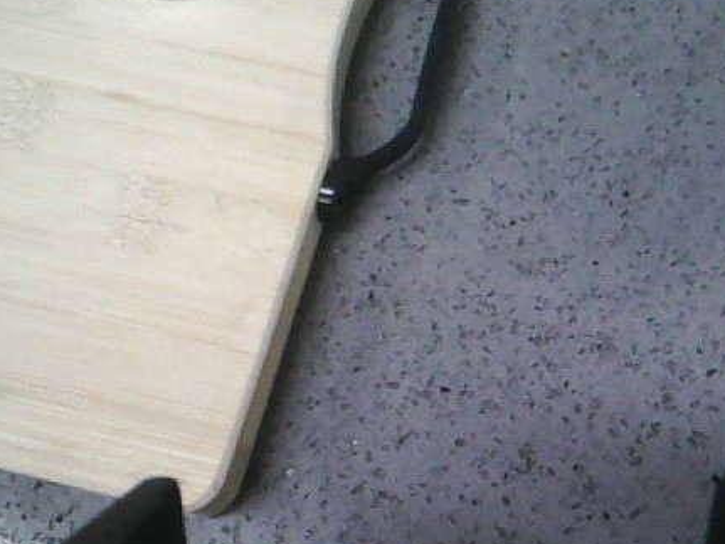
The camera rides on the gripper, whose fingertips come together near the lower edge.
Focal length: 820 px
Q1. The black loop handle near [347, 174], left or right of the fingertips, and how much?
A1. Maybe 2.8 centimeters to the left.

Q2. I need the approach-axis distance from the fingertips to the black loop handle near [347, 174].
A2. 11.9 centimeters in the pointing direction.

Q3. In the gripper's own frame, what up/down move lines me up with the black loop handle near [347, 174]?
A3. Move 2.7 centimeters up.

